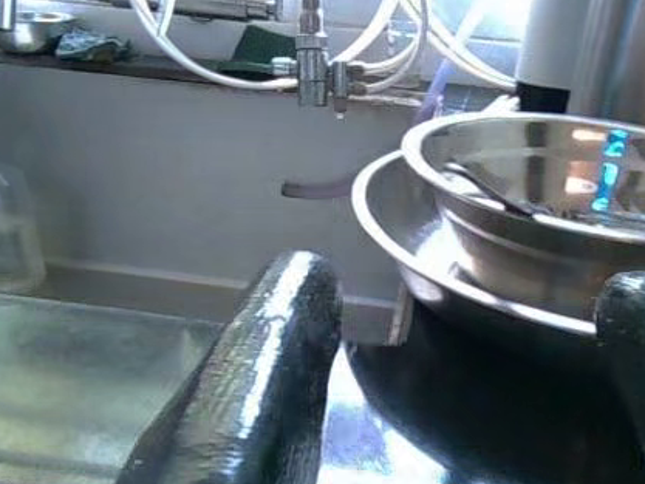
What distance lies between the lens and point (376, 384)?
0.576ft

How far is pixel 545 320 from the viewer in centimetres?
16.9

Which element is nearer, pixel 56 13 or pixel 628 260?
pixel 628 260

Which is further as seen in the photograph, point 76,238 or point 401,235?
point 76,238

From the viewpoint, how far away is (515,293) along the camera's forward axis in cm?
19.7

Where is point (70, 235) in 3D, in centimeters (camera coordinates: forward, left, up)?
(72.9, 28.2, 0.8)

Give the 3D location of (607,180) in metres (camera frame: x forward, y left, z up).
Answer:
(0.256, -0.122, 0.027)

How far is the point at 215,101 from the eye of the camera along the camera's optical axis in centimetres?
62.4

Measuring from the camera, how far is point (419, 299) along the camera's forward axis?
8.22 inches

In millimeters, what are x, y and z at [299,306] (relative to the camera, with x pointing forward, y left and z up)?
(83, 3, -8)

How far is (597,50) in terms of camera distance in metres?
0.376

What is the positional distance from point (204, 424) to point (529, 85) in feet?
1.613

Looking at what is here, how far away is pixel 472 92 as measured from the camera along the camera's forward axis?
0.552 meters

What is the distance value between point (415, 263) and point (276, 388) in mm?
131

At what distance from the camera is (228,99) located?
621mm

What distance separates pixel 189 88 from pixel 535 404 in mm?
533

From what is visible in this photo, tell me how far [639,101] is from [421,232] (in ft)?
0.669

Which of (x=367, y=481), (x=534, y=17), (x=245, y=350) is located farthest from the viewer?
(x=534, y=17)

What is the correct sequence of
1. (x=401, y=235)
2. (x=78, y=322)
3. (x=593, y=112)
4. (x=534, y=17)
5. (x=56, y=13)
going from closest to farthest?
(x=78, y=322)
(x=401, y=235)
(x=593, y=112)
(x=534, y=17)
(x=56, y=13)

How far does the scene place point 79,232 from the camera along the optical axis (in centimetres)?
72.4

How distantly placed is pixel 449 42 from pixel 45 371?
17.76 inches

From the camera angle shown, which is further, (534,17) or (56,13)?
(56,13)
